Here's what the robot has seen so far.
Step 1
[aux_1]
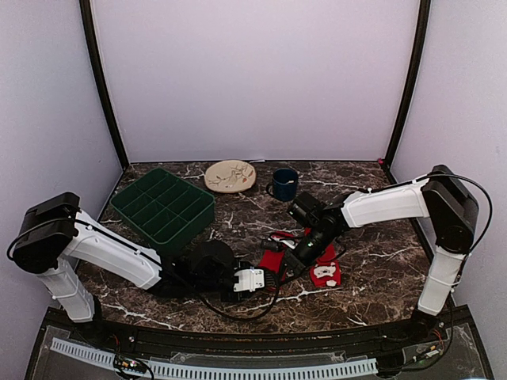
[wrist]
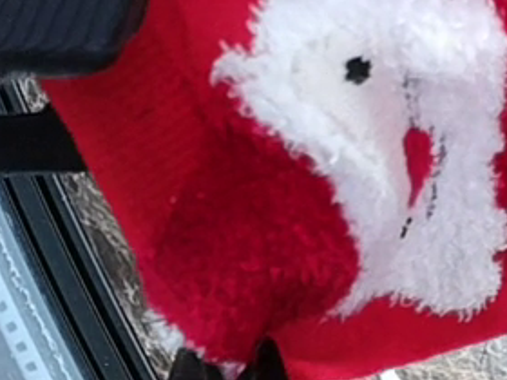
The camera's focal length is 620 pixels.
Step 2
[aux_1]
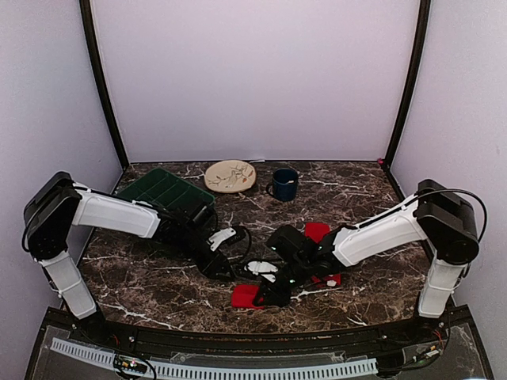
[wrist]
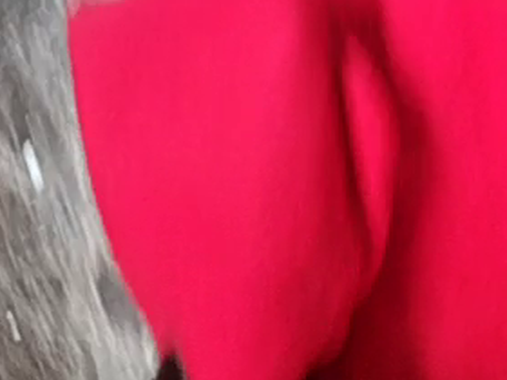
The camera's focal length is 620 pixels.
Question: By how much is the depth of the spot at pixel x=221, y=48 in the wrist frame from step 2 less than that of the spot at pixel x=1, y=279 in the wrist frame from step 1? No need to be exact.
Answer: 196mm

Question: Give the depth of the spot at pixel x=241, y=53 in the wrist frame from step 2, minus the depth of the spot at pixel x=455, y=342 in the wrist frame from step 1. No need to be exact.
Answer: -27mm

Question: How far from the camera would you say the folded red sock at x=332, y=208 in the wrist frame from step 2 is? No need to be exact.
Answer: approximately 73mm

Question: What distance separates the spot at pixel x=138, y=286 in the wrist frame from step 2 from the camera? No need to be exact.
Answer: approximately 81mm

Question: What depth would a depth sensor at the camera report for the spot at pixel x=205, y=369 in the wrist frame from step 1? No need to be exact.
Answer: approximately 71mm

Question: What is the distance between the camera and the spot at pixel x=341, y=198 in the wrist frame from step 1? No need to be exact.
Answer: approximately 77mm

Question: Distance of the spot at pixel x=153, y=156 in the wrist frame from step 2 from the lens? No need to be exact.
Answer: approximately 78mm

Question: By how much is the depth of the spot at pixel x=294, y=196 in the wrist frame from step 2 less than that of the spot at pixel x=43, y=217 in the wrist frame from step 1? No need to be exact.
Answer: 154mm

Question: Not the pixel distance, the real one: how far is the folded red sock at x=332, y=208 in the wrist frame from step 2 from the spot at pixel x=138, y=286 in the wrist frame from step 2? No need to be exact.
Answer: approximately 28mm

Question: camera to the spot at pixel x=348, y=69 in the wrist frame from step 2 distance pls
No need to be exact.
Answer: approximately 76mm

